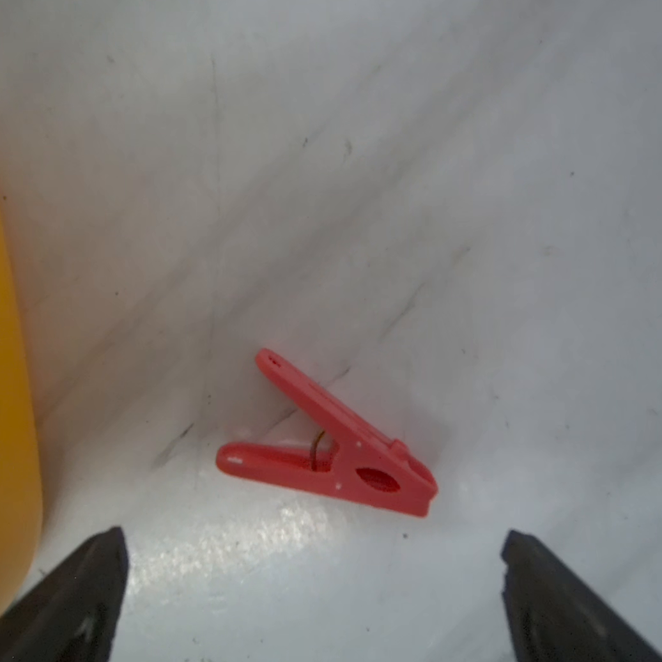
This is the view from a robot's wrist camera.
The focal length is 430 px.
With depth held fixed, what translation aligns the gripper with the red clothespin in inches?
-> Right 0.5 inches / up 0.1 inches
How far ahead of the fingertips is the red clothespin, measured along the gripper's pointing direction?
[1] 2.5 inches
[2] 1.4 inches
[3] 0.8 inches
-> 3
